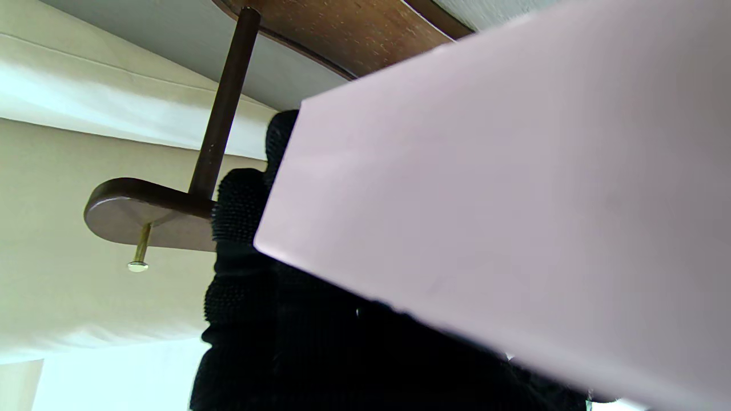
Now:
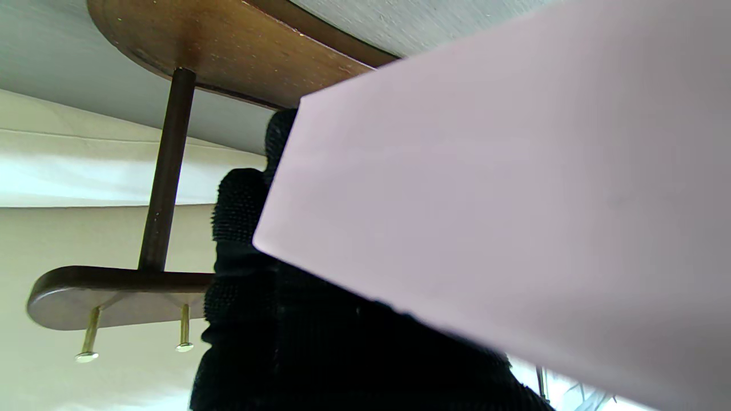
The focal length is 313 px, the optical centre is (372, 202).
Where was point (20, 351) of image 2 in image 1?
[49, 267]
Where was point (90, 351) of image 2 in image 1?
[141, 262]
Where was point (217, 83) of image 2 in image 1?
[279, 29]
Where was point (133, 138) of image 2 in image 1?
[175, 80]
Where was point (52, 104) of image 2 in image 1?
[105, 33]
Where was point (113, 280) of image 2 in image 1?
[168, 199]
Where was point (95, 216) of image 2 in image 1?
[132, 150]
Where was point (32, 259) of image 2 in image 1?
[69, 181]
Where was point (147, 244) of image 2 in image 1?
[199, 171]
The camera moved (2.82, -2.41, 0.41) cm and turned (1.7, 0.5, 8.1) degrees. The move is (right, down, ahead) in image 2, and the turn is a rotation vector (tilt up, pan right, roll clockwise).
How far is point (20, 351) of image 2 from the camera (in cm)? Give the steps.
Match in image 1: (49, 267)
Lens distortion: too large to triangulate
Estimated depth ≈ 26.9 cm
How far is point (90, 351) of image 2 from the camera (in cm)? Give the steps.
Match in image 1: (141, 262)
Lens distortion: small
Without the rotation = (141, 262) rotated by (-1.7, -0.5, -8.1) degrees = (147, 305)
Shift in x = 147 − 90 = 57 px
Pixels from centre = 147 − 372 = -225 px
Depth = (focal length × move right − pixels from centre × move ahead) / shift = (313 × 2.82 − (-225) × 0.41) / 57 = (882.66 − (-92.25)) / 57 = 974.91 / 57 = 17.1 cm
